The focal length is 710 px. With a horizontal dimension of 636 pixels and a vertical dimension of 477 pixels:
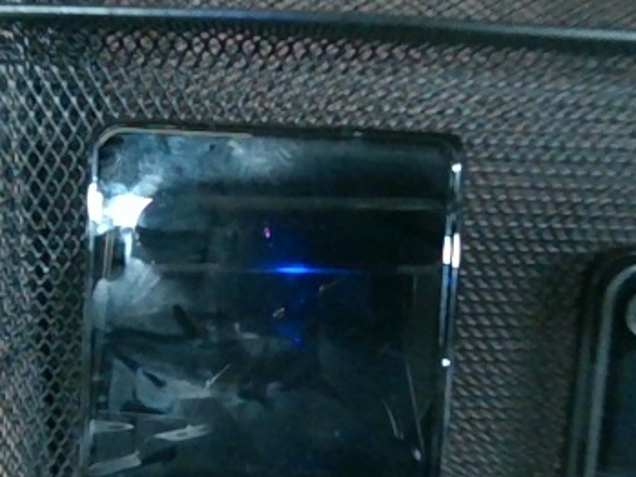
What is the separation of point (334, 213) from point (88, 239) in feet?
0.160

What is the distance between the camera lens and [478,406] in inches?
11.77

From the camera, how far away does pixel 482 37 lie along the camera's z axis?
0.421 feet

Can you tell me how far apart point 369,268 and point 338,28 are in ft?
0.147

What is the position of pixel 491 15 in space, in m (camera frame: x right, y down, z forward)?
(0.065, -0.083, 0.269)

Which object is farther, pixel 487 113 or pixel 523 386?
pixel 523 386

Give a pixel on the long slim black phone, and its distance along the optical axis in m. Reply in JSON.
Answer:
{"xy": [266, 372], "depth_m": 0.138}

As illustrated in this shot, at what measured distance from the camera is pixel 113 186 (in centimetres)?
13.5

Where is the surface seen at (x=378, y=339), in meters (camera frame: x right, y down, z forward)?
(0.012, 0.020, 0.138)

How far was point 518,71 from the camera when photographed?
0.899 ft

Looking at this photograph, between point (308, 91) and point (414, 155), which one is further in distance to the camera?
point (308, 91)

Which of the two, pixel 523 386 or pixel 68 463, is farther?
pixel 523 386

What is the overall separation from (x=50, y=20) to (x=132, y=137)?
2.5cm

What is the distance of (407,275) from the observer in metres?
0.138

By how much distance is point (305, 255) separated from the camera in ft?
0.451

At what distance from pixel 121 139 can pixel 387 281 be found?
0.058 m

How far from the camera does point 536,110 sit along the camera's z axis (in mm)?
276

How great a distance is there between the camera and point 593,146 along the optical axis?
27.8 cm

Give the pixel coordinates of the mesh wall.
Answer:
(266, 71)
